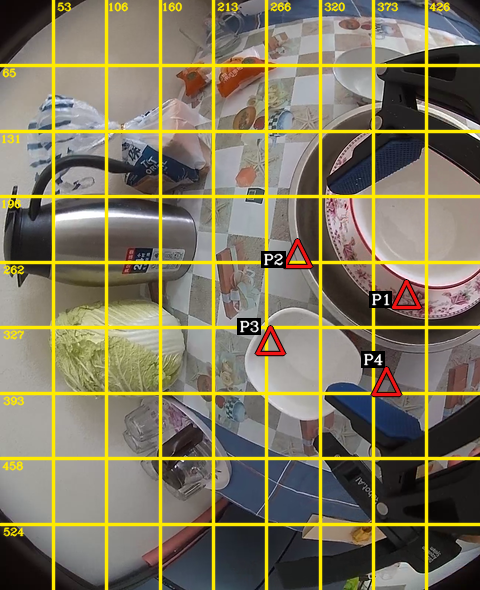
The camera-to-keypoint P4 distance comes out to 8.6 inches.
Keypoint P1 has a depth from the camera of 6.7 inches.
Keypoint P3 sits 9.4 inches from the camera.
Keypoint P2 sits 7.8 inches from the camera.
